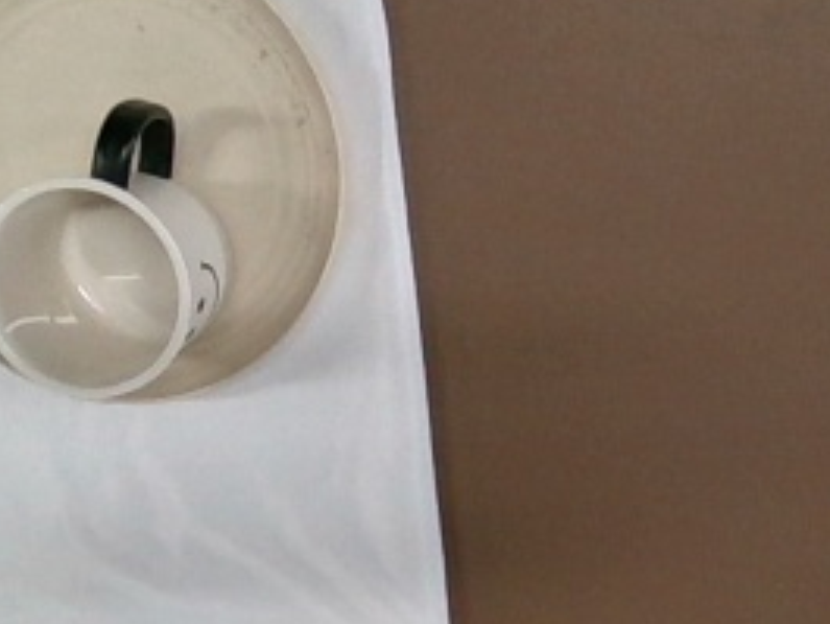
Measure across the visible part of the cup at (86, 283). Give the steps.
True size ≈ 11.2 cm
Edges: (1, 355), (193, 194)
Apparent size = sqrt((193 - 1)^2 + (355 - 194)^2) = 251 px
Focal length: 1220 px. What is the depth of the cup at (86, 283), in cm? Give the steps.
Distance from the camera = focal length * true size / apparent size = 1220 * 11.2 / 251 = 54.4 cm
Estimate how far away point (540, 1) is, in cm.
57.2
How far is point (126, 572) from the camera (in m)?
0.657
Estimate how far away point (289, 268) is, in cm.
60.0
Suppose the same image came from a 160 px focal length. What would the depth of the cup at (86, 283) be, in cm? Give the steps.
Distance from the camera = focal length * true size / apparent size = 160 * 11.2 / 251 = 7.1 cm
